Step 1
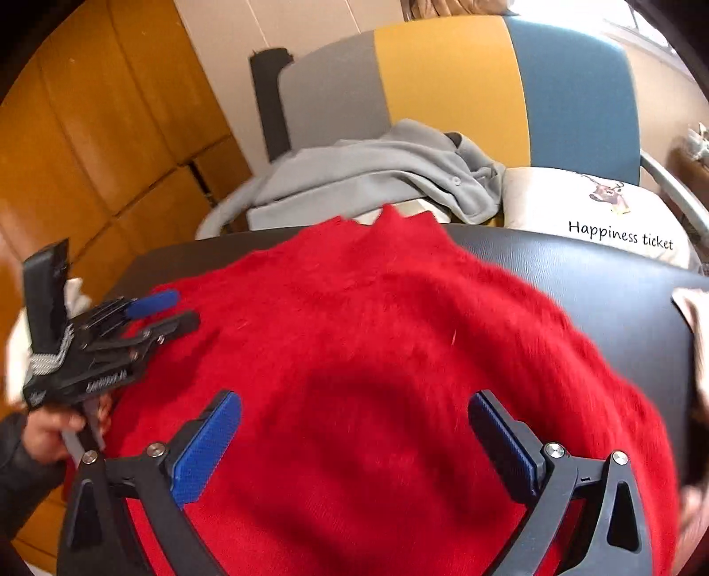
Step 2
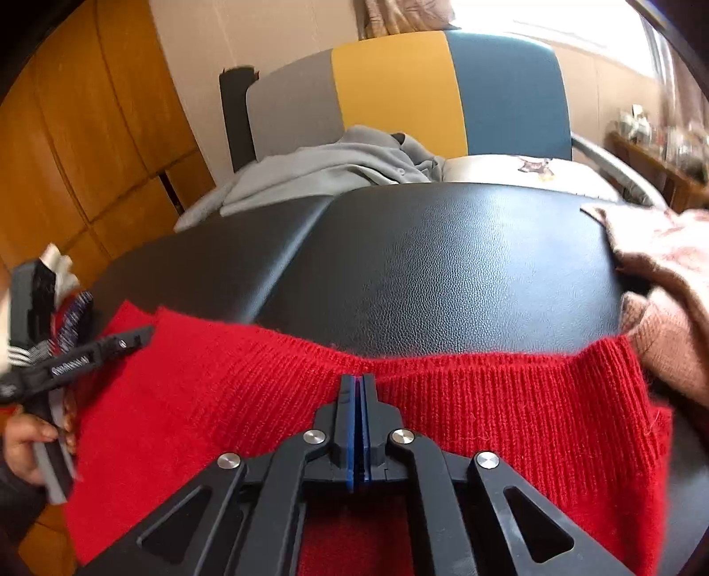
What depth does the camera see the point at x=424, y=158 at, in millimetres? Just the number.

676

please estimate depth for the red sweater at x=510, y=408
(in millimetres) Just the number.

101

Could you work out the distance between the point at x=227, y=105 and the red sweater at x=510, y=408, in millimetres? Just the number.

1323

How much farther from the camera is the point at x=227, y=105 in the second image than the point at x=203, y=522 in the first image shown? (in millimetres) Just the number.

716

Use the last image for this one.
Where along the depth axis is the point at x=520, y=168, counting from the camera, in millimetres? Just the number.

493

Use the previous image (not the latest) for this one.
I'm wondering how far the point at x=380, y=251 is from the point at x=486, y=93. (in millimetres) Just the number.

616

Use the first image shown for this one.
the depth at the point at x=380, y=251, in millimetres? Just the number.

242

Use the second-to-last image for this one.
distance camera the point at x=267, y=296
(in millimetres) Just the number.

252

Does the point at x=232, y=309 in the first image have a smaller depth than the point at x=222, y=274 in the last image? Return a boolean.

True

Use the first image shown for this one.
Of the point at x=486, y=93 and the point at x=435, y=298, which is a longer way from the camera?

point at x=486, y=93

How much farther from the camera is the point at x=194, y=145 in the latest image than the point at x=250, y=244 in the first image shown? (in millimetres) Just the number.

707

